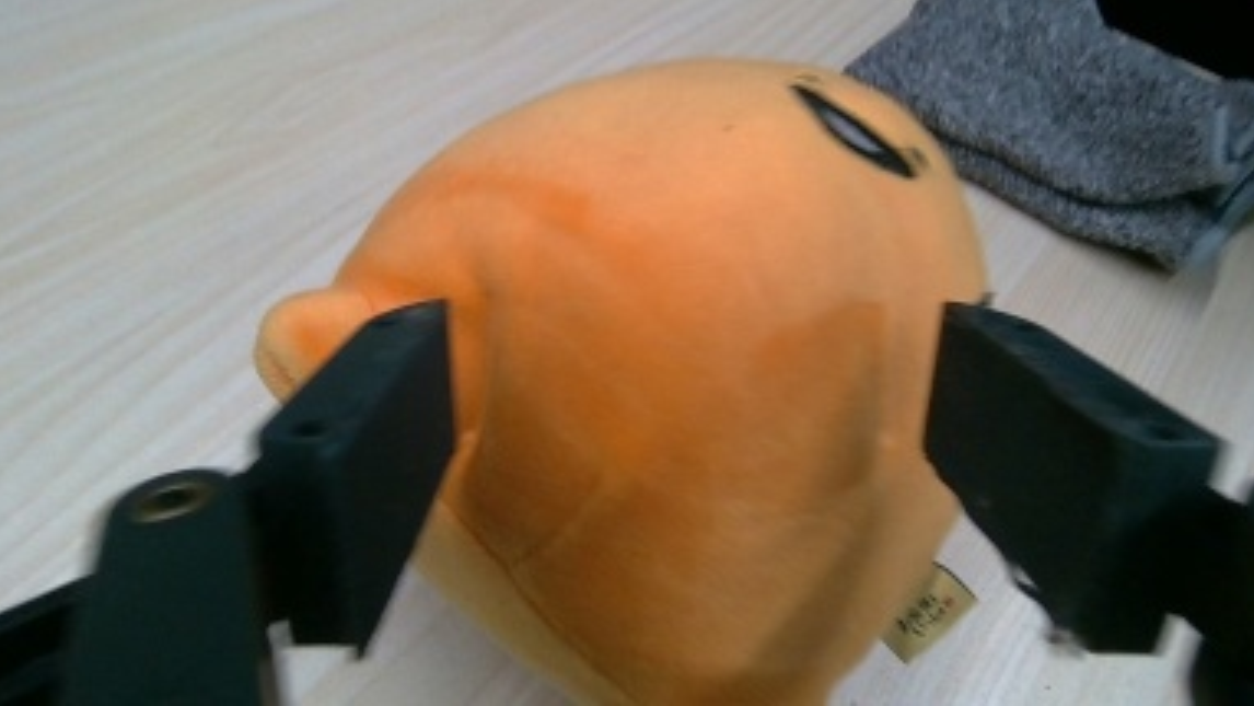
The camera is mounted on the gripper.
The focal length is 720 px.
Question: Relative to where the grey cloth near x=1134, y=149 is, is the orange plush toy closer to the lens or farther from it?
Answer: Closer.

Question: In the photo, is the orange plush toy right or left of the grey cloth near x=1134, y=149?
Answer: Left.

